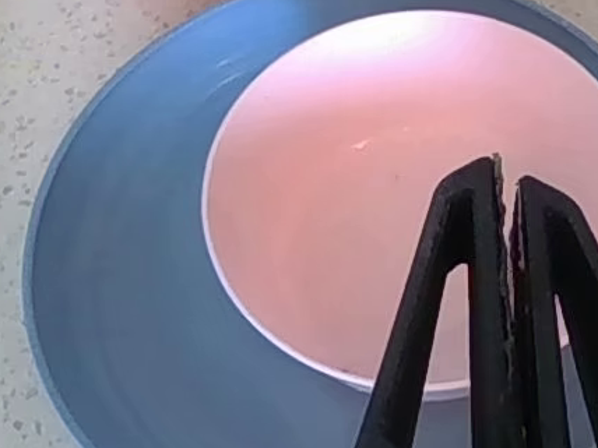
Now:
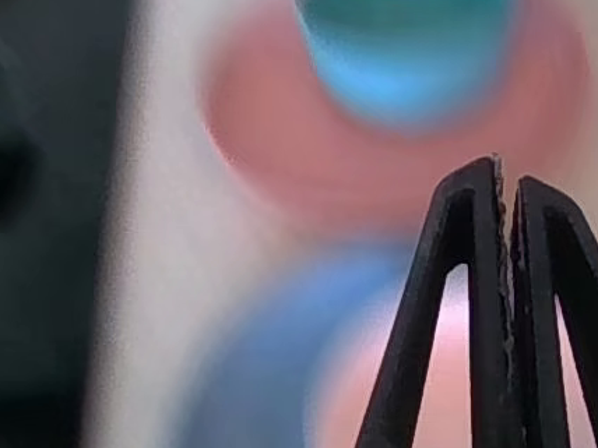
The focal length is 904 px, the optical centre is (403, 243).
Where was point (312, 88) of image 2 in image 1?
out of view
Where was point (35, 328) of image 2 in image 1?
out of view
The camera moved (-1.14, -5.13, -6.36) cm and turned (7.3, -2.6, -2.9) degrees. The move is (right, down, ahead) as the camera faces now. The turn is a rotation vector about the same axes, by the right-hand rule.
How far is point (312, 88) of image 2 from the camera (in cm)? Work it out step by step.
Match in image 1: out of view, so can't triangulate
Estimated depth ≈ 46.8 cm
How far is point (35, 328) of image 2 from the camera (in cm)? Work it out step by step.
Match in image 1: out of view, so can't triangulate
Estimated depth ≈ 40.2 cm
